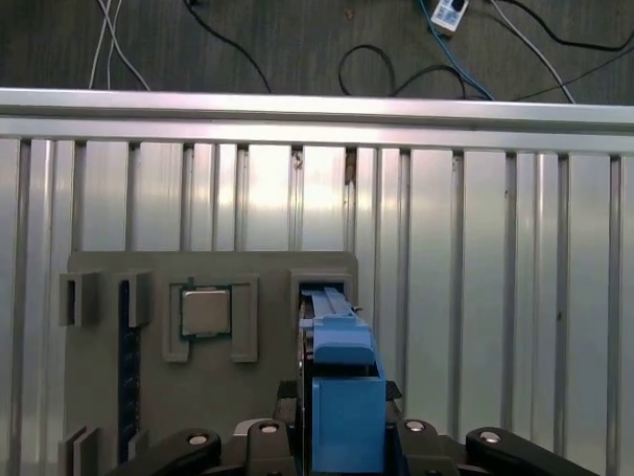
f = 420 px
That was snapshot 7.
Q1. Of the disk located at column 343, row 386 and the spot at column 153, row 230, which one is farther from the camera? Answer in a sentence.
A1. As for the spot at column 153, row 230 and the disk located at column 343, row 386, the farther away is the spot at column 153, row 230.

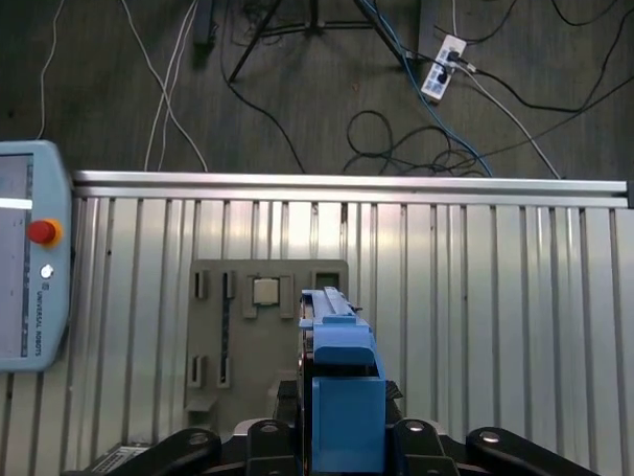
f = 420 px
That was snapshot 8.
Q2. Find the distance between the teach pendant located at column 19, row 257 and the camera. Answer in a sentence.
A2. The camera is separated from the teach pendant located at column 19, row 257 by 51.9 cm.

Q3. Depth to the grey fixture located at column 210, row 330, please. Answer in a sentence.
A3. From the viewpoint of this photo, the grey fixture located at column 210, row 330 is 53.3 cm away.

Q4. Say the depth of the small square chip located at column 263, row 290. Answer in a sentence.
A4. In camera coordinates, the small square chip located at column 263, row 290 has a depth of 52.9 cm.

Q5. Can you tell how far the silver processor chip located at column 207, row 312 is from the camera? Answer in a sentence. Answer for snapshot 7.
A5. The estimated depth of the silver processor chip located at column 207, row 312 from the camera is 28.1 cm.

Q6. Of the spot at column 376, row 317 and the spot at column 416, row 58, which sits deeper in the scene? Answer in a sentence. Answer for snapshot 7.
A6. Between the spot at column 416, row 58 and the spot at column 376, row 317, the one that lies farther from the camera is the spot at column 416, row 58.

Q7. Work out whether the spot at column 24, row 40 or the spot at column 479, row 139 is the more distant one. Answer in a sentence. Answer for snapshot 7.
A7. When the spot at column 24, row 40 and the spot at column 479, row 139 are compared by camera distance, the farther is the spot at column 24, row 40.

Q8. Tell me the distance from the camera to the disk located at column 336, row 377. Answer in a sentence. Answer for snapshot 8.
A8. The disk located at column 336, row 377 is at a depth of 11.9 cm.

